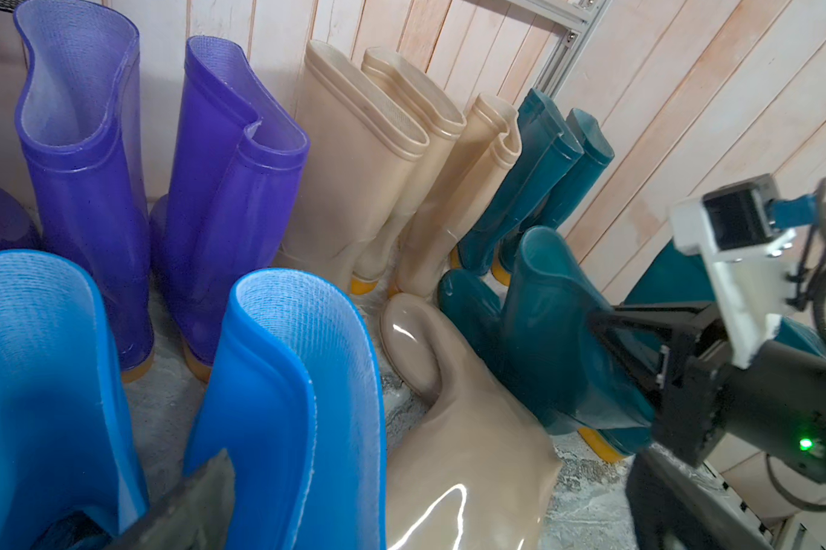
In the left-right direction, the beige boot at pixel (x=370, y=143) is displaced from the claw by 52 mm left.
Along the tool axis, the beige boot at pixel (x=370, y=143) sits beyond the tool tip by 288 mm.
